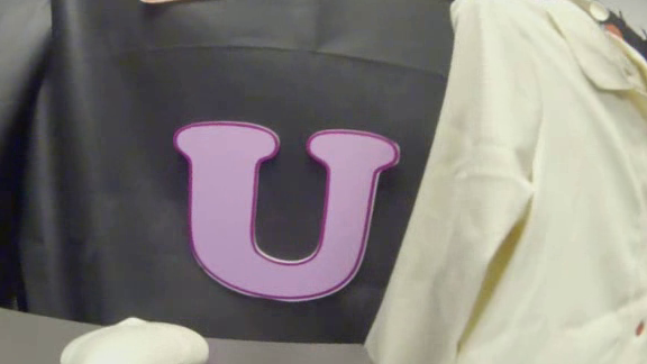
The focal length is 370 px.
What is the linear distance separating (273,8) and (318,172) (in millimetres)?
291

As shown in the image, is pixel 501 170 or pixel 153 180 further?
pixel 153 180

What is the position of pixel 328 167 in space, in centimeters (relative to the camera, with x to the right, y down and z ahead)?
(0.8, -2.3, 52.3)

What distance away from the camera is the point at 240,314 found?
528 mm

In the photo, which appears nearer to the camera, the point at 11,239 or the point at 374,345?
the point at 374,345

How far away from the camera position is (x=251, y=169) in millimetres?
506

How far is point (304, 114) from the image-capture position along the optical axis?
0.515 m

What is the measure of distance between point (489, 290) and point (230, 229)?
0.397m

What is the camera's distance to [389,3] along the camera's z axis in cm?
53.2

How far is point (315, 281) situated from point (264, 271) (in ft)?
0.262

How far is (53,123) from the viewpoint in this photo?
0.414 m

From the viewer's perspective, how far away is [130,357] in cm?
15.5

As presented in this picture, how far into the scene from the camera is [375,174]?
53.2 cm

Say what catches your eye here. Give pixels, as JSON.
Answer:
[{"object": "cream button-front shirt", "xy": [557, 247]}]

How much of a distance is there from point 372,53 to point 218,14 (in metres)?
0.230

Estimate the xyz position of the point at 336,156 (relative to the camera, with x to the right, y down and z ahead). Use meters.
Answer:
(0.019, -0.041, 0.523)

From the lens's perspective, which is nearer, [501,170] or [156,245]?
[501,170]

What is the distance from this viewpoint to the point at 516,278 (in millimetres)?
191
